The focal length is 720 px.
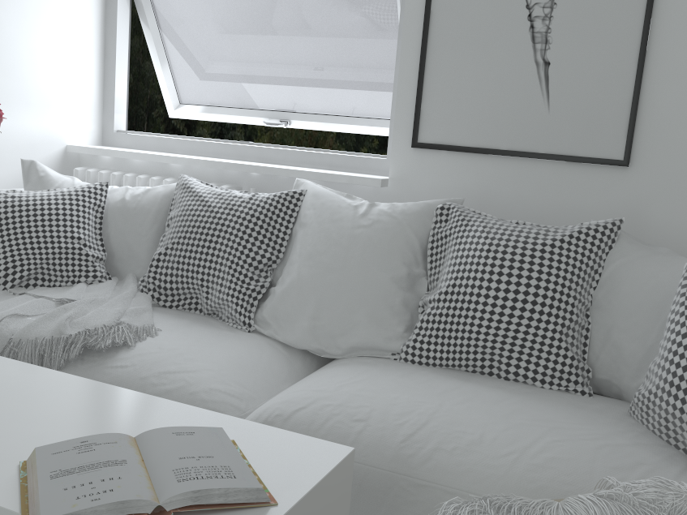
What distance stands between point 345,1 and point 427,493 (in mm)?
2032

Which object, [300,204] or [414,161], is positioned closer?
[300,204]

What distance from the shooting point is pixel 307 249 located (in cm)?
218

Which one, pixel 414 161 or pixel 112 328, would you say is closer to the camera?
pixel 112 328

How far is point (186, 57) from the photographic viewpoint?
333 cm

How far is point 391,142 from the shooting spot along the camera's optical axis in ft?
8.87

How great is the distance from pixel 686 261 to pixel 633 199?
0.46 meters

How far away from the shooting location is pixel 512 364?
1.85 metres

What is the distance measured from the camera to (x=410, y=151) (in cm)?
254

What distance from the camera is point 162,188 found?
8.45 ft

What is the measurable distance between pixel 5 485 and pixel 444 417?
3.00 ft

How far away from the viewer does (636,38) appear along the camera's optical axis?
7.21 ft

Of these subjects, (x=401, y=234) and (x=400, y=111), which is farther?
(x=400, y=111)

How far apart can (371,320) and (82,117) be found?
1809 mm

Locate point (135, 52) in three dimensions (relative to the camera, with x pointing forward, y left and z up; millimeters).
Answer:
(8237, 2369, 2333)

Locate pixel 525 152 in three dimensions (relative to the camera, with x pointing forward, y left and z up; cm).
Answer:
(236, -60, 34)

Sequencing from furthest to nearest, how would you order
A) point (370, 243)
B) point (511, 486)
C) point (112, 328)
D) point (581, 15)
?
point (581, 15) > point (370, 243) > point (112, 328) > point (511, 486)

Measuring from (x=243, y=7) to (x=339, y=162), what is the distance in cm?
84

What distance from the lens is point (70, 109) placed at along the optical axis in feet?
10.0

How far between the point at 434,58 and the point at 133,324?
132 centimetres

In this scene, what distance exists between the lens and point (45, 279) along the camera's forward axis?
2.35 metres

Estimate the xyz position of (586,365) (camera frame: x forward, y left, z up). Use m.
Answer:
(1.84, -0.63, -0.28)

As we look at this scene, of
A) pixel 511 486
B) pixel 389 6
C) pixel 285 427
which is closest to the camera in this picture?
pixel 511 486
